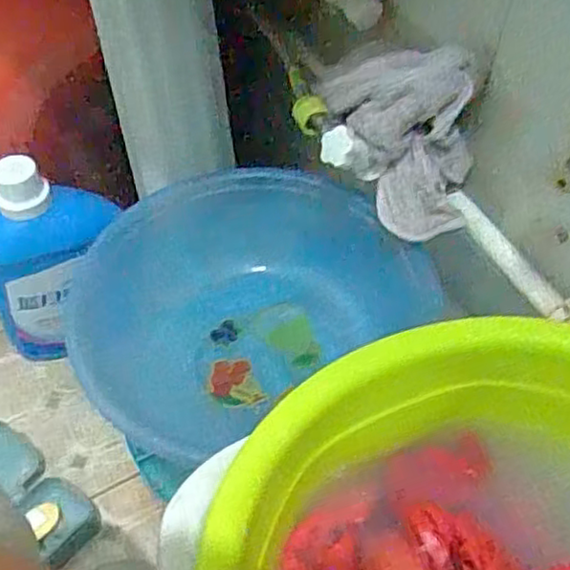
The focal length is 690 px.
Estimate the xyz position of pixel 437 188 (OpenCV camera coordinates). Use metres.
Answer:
(0.138, -0.087, 0.618)

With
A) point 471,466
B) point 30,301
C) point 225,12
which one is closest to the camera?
point 471,466

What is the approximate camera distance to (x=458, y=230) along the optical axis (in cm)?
63.7

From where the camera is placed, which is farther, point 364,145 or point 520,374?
point 364,145

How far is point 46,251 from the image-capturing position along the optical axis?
2.687 ft

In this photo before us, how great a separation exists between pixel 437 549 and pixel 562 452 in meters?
0.106

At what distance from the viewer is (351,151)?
0.589 metres

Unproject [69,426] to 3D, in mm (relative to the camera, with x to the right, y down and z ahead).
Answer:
(-276, 181, 884)

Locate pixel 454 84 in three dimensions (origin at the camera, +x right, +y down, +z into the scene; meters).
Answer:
(0.146, -0.173, 0.592)

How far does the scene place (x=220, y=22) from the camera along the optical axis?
2.499ft

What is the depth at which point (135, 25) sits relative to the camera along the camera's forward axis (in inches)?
30.57

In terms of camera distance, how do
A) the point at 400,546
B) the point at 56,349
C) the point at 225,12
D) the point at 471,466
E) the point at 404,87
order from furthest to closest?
the point at 56,349
the point at 225,12
the point at 404,87
the point at 471,466
the point at 400,546

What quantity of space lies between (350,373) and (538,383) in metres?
0.125

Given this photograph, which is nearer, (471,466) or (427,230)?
(471,466)

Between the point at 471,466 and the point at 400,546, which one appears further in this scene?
the point at 471,466

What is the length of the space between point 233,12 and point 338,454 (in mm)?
516

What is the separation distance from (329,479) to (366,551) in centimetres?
5.2

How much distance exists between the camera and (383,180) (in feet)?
2.044

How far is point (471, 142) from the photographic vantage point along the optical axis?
0.650 metres

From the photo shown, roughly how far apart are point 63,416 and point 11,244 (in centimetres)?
23.5

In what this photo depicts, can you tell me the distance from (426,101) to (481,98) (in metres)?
0.090

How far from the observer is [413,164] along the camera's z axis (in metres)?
0.609

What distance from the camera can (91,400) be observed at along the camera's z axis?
35.82 inches
